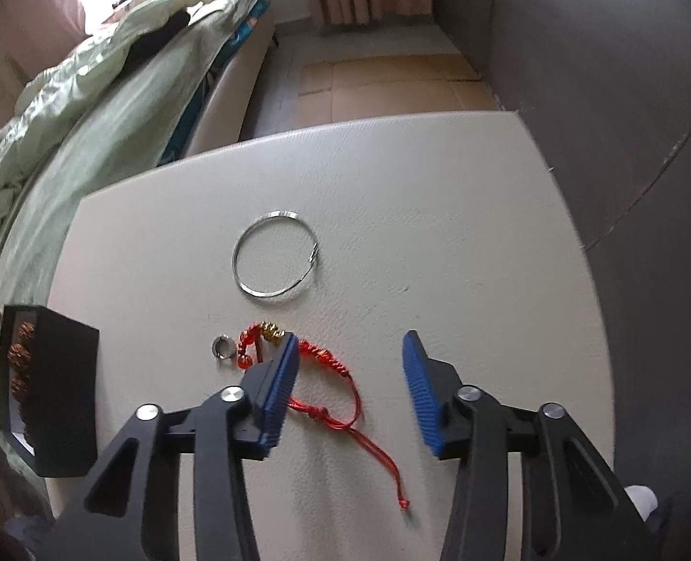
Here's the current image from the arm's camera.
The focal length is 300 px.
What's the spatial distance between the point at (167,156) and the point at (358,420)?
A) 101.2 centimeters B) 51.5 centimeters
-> B) 51.5 centimeters
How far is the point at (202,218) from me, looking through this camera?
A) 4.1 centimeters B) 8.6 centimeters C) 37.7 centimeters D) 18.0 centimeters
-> D) 18.0 centimeters
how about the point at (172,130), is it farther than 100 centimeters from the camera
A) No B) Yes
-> A) No
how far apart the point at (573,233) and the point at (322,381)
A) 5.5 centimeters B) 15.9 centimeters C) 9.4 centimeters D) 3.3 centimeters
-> B) 15.9 centimeters
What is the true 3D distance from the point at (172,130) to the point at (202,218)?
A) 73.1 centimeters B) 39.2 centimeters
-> B) 39.2 centimeters
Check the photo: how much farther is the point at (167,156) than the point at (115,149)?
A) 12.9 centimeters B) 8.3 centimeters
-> A) 12.9 centimeters
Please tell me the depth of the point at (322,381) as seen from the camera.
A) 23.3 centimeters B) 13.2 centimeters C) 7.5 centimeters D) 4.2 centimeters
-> B) 13.2 centimeters
